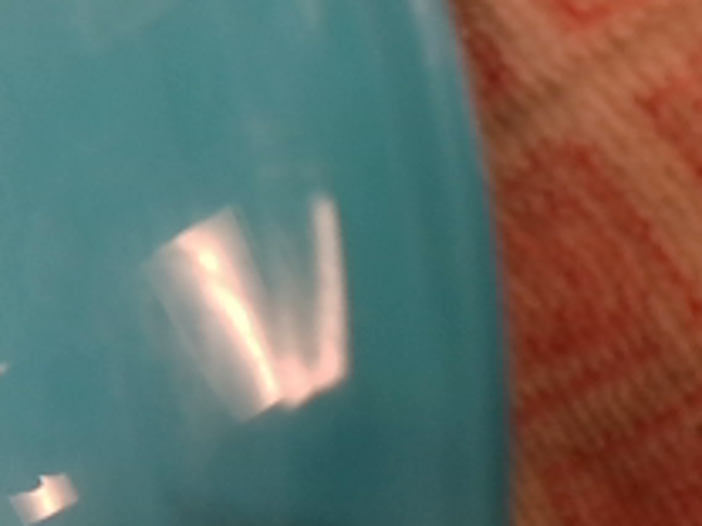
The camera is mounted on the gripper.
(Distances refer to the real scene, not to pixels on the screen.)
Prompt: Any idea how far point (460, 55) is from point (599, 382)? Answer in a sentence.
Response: Point (460, 55) and point (599, 382) sit about 2.5 centimetres from each other.

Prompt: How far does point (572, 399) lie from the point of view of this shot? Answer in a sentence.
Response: Point (572, 399) lies at roughly 7.6 centimetres from the camera.

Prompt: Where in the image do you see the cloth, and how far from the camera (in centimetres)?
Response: (669, 143), 7.0 centimetres

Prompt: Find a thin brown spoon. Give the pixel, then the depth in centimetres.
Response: No thin brown spoon in view, so I can't say.

